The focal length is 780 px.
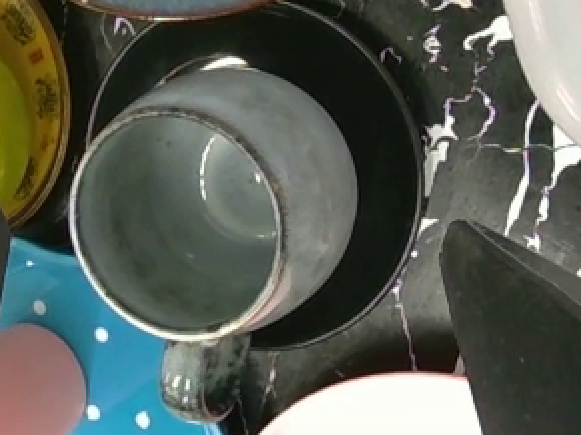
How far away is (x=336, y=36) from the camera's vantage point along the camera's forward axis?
0.298 m

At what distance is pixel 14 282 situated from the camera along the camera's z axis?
38.6 centimetres

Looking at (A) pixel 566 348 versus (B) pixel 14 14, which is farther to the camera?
(B) pixel 14 14

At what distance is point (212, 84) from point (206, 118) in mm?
25

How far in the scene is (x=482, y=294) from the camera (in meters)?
0.130

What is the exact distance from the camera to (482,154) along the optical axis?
0.309 m

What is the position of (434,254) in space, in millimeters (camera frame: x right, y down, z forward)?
(57, 14, 325)

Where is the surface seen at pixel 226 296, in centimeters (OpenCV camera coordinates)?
(-2.4, 2.9, 29.8)

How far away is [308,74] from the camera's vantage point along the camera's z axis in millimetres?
306

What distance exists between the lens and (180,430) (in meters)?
0.373

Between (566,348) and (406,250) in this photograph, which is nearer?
(566,348)

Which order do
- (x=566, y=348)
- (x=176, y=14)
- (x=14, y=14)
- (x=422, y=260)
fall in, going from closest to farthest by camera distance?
(x=566, y=348) → (x=176, y=14) → (x=422, y=260) → (x=14, y=14)

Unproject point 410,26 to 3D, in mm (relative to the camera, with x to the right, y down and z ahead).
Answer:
(47, -75, 305)

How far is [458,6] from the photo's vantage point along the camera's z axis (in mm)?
298

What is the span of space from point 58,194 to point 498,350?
11.62 inches

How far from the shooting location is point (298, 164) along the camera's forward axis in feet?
0.835

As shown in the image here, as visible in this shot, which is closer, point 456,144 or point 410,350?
point 456,144

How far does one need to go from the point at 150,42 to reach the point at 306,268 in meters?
0.130

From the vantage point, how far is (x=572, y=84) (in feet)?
0.577

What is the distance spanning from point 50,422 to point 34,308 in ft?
0.185

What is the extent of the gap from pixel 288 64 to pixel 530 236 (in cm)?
11.4

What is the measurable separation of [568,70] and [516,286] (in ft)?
0.259

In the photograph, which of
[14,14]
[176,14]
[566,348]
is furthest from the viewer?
[14,14]
